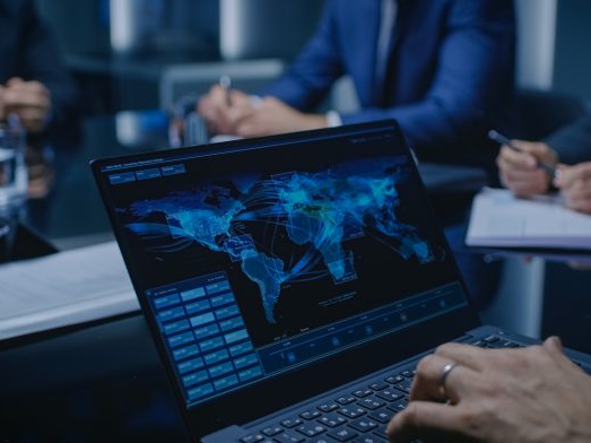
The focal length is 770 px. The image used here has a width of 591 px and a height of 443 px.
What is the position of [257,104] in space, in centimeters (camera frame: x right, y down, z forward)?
(-10, -31, 206)

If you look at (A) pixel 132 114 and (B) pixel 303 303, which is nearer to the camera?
(B) pixel 303 303

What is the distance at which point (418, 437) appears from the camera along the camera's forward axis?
56 cm

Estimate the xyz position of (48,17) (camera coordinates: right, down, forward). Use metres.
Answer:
(-1.60, -1.32, 4.99)

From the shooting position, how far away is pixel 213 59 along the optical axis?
467cm

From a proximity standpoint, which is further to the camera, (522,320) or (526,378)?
(522,320)

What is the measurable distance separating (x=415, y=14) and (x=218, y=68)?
2454mm

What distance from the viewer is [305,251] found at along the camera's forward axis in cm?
72

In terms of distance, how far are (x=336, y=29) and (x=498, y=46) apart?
1.99 ft

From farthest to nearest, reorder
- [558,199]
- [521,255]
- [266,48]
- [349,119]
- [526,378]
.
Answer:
1. [266,48]
2. [349,119]
3. [558,199]
4. [521,255]
5. [526,378]

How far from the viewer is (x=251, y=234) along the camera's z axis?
2.27ft

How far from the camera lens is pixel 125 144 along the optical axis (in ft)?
6.75

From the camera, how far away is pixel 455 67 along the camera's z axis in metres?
2.02

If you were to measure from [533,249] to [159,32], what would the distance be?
12.6 feet

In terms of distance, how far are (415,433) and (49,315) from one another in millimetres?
462

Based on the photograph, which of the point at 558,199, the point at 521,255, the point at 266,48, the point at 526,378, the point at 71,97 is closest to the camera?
the point at 526,378

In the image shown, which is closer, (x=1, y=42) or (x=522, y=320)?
(x=522, y=320)

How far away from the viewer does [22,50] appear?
296cm

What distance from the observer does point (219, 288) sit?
653 millimetres

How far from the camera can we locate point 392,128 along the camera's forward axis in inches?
33.9

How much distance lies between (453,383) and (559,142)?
1.30 m

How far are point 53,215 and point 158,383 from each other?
723 millimetres

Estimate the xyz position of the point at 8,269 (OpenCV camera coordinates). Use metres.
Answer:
(-0.37, 0.06, 1.00)
